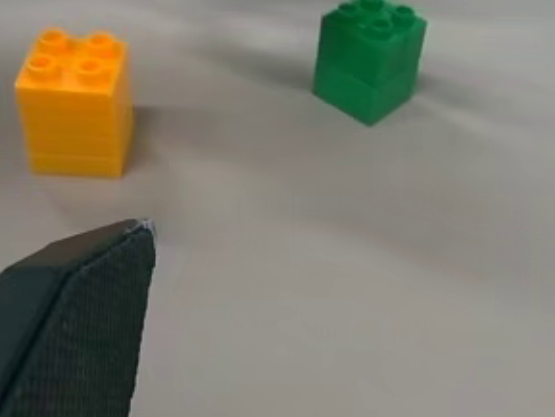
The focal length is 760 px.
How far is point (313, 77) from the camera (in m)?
0.324
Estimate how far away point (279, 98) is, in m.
0.310
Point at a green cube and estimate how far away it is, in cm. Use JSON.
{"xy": [367, 64], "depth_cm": 29.2}
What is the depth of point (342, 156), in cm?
28.9
